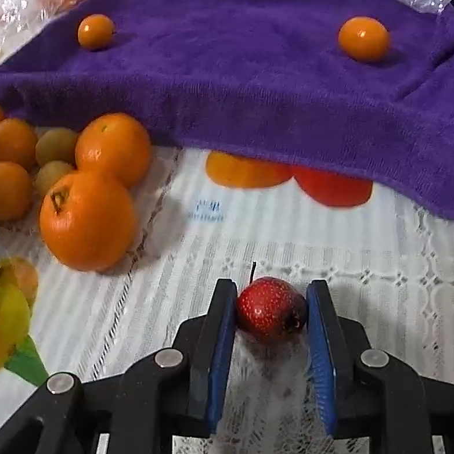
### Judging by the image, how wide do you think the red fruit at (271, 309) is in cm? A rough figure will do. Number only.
2

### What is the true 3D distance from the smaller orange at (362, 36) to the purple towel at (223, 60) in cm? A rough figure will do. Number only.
10

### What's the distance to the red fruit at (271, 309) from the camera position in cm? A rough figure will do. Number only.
11

